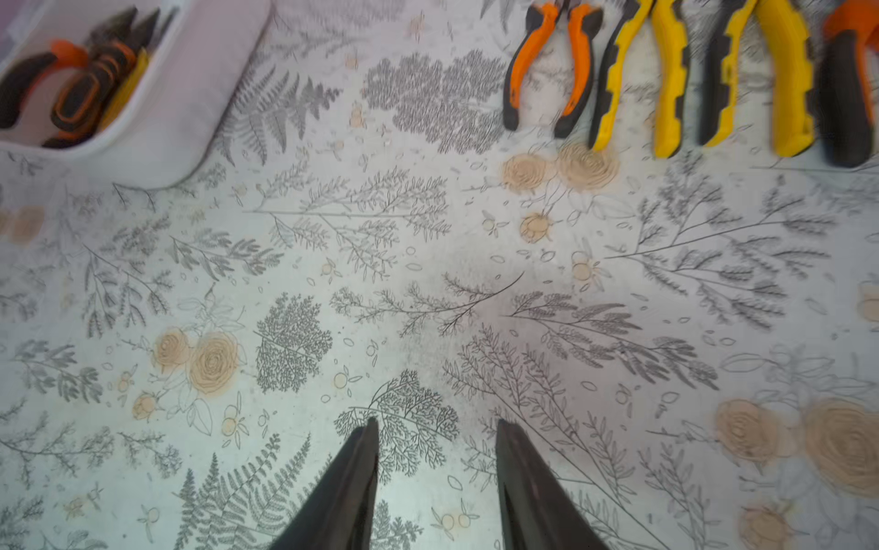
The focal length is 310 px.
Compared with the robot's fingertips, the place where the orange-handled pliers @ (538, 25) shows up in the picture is higher.
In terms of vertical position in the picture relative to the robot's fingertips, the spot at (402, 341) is further up.
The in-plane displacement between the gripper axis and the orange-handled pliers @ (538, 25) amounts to 3.0 in right and 5.3 in up.
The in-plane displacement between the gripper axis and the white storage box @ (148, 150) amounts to 8.7 in left and 2.3 in up.
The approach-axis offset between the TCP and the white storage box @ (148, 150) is 7.3 in.
